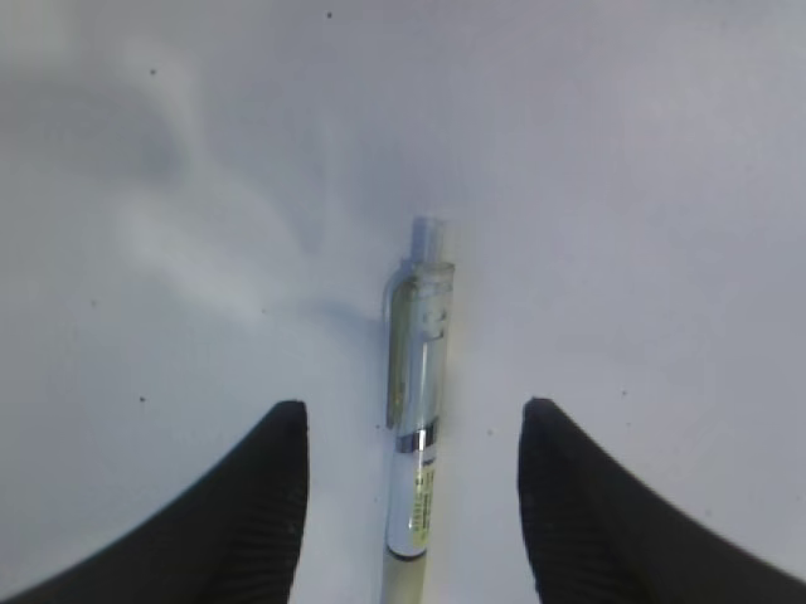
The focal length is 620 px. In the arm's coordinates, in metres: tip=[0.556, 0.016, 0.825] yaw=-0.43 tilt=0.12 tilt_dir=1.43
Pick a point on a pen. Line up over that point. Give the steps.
Pen: pixel (416, 364)
Where the gripper would land: (418, 362)
Offset right in the picture: about -0.001 m
Offset up in the picture: about 0.000 m
Picture right, in the arm's axes = (cos(yaw), sin(yaw)) = (cos(-0.43), sin(-0.43)) = (0.909, -0.417)
Picture up, in the arm's axes = (-sin(yaw), cos(yaw)) = (0.417, 0.909)
Move = offset right * picture right + offset up * picture up = -0.001 * (0.909, -0.417) + 0.000 * (0.417, 0.909) = (-0.001, 0.000) m
Target = tip + move = (0.556, 0.016) + (-0.001, 0.000) = (0.555, 0.016) m
Distance to move = sqrt((-0.001)^2 + 0.000^2) = 0.001 m
Lined up already (within 0.02 m)? 0.001 < 0.02, so yes
